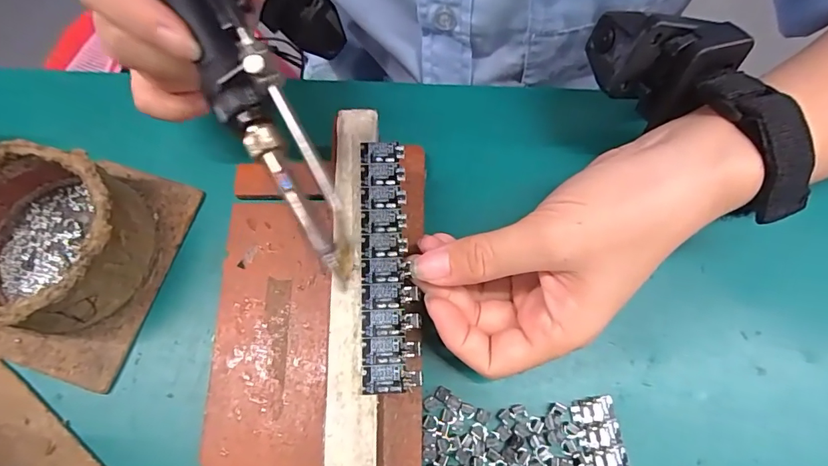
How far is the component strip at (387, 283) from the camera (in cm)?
19.2
